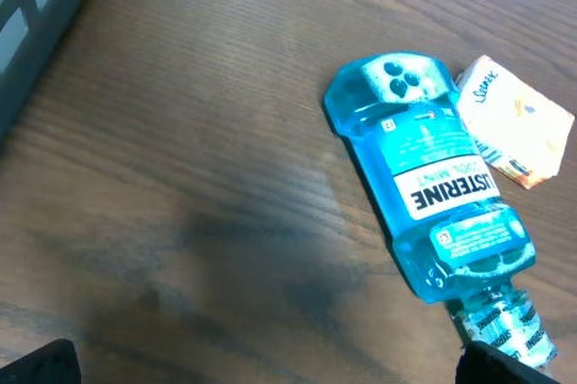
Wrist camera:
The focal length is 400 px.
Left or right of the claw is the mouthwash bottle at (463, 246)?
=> right
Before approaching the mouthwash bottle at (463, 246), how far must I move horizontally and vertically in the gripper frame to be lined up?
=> 94 mm to the right, 20 mm down
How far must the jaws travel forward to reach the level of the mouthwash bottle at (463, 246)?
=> roughly 92 mm
